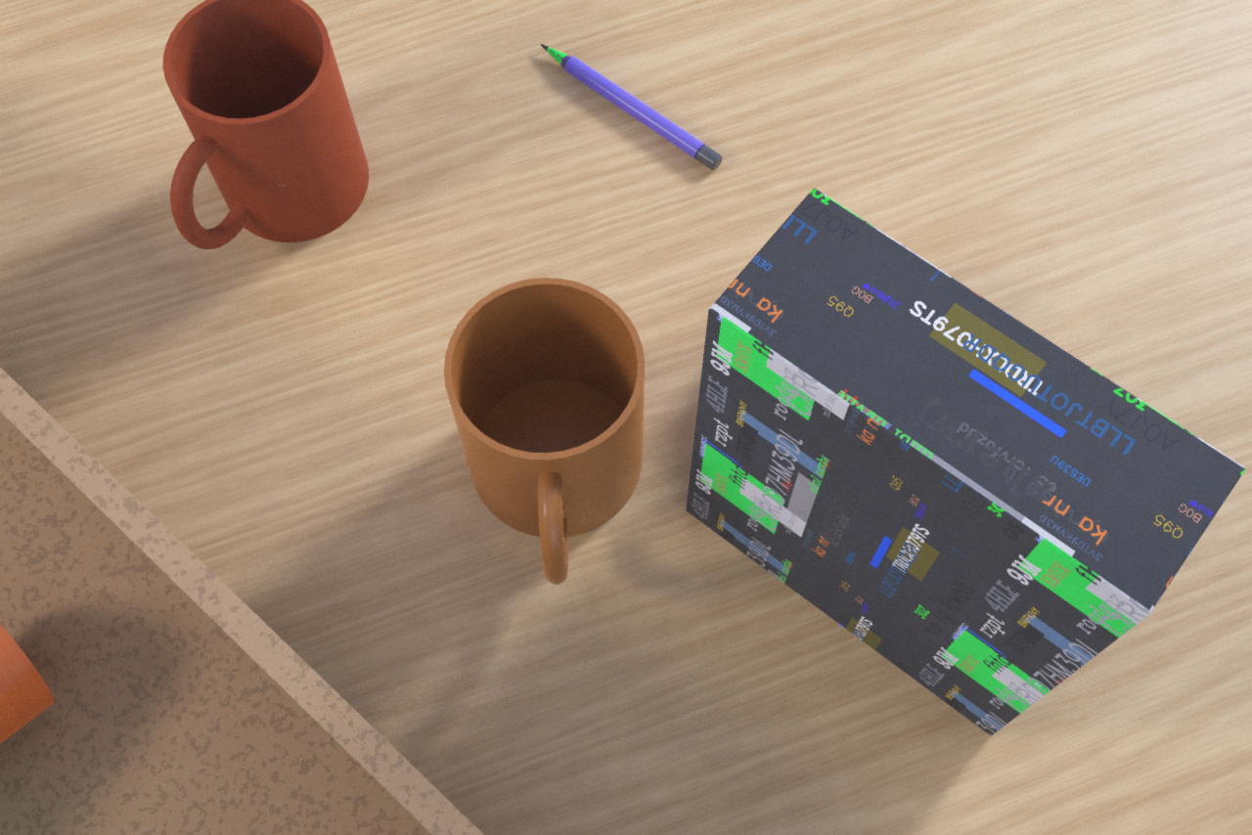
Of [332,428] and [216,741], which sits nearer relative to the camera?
[216,741]

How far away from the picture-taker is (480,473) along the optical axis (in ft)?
2.037

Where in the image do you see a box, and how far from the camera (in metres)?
[936, 466], 0.455 metres

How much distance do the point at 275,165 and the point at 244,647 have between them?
0.249 metres

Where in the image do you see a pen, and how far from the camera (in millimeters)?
[637,109], 748 millimeters

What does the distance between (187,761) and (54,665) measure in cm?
7.8

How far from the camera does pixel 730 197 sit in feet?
2.417

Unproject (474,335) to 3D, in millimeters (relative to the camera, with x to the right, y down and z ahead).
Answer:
(-65, -35, 611)

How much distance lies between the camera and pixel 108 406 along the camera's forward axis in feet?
2.266

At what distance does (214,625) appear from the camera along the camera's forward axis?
645 mm

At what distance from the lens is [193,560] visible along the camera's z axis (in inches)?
21.05

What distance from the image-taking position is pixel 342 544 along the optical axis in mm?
663

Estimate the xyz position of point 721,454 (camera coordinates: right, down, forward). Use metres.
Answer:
(0.039, 0.015, 0.577)

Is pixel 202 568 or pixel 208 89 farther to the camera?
pixel 208 89

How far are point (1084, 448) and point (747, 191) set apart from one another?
32.1cm

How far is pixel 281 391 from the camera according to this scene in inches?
27.31

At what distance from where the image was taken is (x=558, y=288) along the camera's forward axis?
0.605 m

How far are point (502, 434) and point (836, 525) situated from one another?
194 millimetres

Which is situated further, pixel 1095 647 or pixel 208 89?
pixel 208 89
